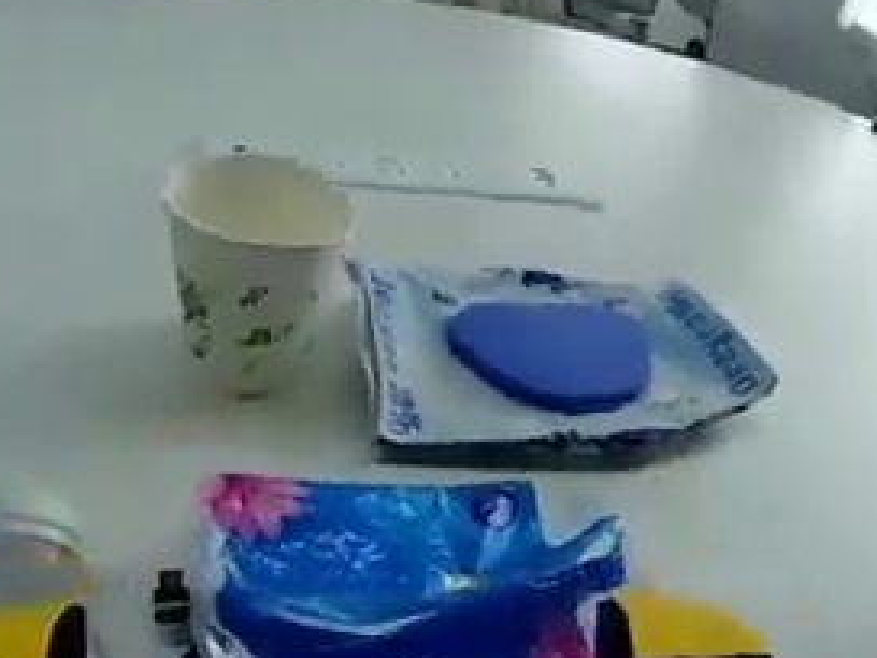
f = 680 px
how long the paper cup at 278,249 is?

0.098 metres.

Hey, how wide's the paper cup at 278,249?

0.060 metres.

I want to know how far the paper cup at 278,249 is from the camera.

0.229 metres.

